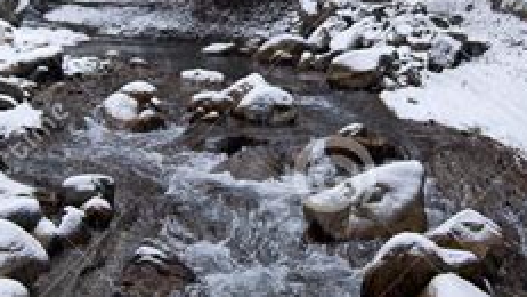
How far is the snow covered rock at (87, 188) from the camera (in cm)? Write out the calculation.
Edge pixels: (60, 192), (114, 186)
Actual size ≈ 36.0 cm
Size in pixels = √((114 - 60)² + (192 - 186)²) = 54 px
Focal length ≈ 760 px
Distance = focal length × actual size / size in pixels = 760 × 36.0 / 54 = 506.7 cm
